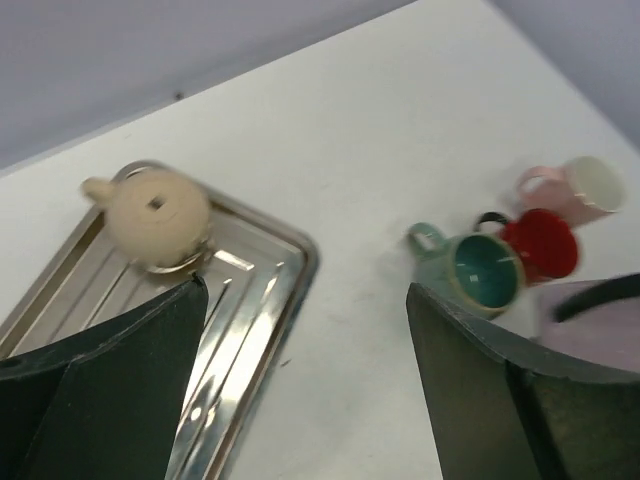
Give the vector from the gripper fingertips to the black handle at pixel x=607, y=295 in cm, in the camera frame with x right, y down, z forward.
(17.9, 1.4, 8.4)
